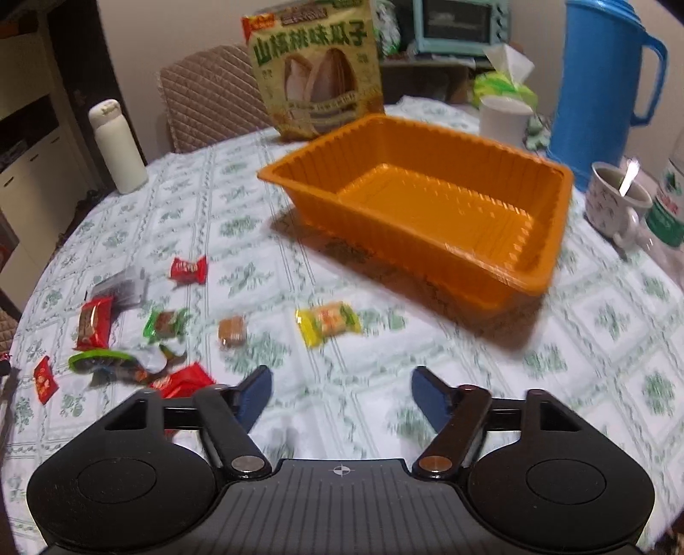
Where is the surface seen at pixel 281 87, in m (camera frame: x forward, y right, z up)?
(0.417, -0.094, 0.326)

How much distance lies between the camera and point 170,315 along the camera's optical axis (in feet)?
0.83

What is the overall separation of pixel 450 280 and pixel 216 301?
205 millimetres

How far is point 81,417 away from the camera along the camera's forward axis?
0.665 feet

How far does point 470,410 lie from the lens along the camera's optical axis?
7.8 centimetres

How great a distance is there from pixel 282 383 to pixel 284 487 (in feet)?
0.57

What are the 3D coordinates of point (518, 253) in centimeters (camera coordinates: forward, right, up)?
(27.7, 17.3, 4.1)

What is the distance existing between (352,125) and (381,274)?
0.714 ft

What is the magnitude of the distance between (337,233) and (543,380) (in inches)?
9.06

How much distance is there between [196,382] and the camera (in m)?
0.20

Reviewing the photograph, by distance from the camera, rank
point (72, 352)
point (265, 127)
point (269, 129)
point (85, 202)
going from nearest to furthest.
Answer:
1. point (72, 352)
2. point (269, 129)
3. point (265, 127)
4. point (85, 202)

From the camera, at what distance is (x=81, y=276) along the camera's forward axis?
339 millimetres

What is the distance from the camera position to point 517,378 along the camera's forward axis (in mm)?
200

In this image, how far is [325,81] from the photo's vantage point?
404mm

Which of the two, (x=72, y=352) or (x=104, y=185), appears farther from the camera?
(x=104, y=185)

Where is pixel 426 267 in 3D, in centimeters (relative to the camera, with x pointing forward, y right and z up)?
(25.3, 6.9, 2.3)

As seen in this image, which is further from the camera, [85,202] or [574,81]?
[85,202]

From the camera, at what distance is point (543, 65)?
32.23 inches

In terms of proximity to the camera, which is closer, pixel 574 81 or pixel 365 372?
pixel 365 372

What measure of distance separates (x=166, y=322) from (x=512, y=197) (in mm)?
385

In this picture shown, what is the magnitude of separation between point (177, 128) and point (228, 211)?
886 millimetres

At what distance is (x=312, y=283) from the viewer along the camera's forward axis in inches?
11.03

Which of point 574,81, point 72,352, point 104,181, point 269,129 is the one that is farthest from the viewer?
point 104,181
